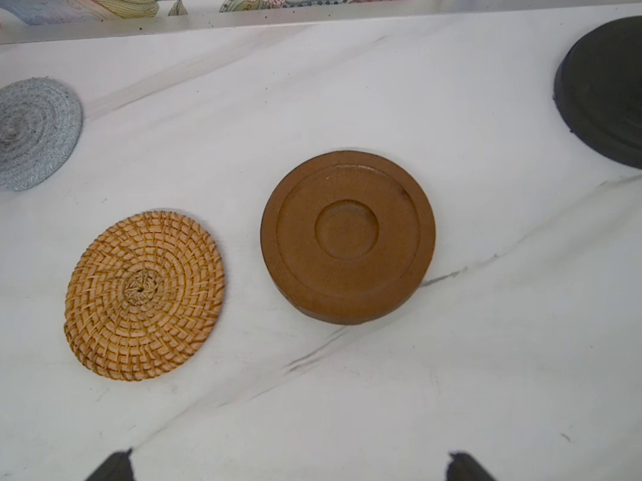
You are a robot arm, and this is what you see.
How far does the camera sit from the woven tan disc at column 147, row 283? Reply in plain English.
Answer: The distance from the camera to the woven tan disc at column 147, row 283 is 264 millimeters.
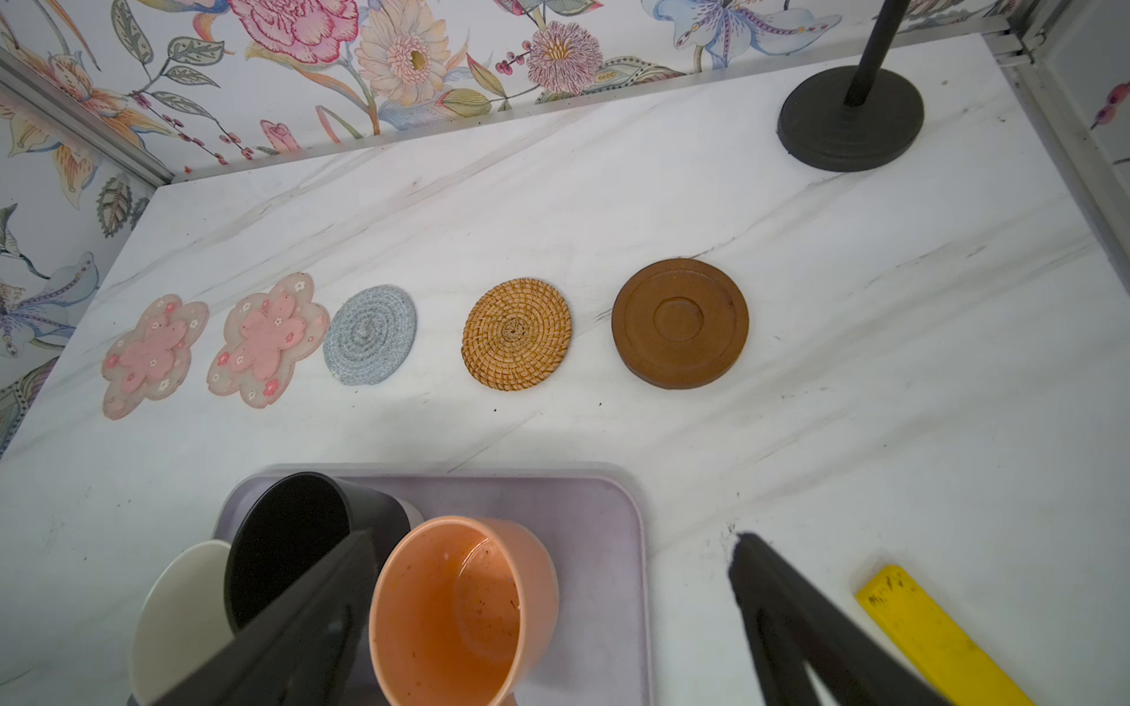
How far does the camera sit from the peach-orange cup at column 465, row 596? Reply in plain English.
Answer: The distance from the camera to the peach-orange cup at column 465, row 596 is 285 millimeters.
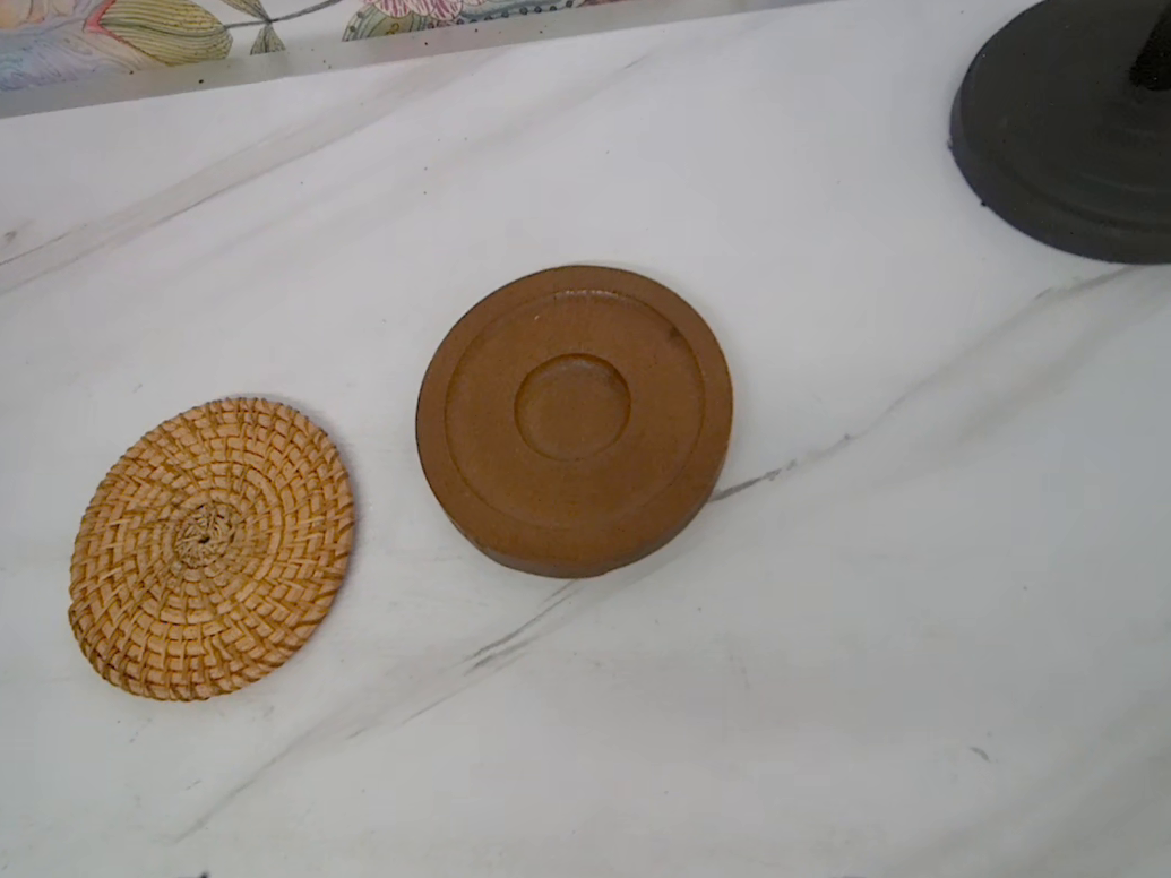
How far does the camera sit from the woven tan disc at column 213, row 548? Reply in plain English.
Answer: The distance from the camera to the woven tan disc at column 213, row 548 is 269 millimeters.
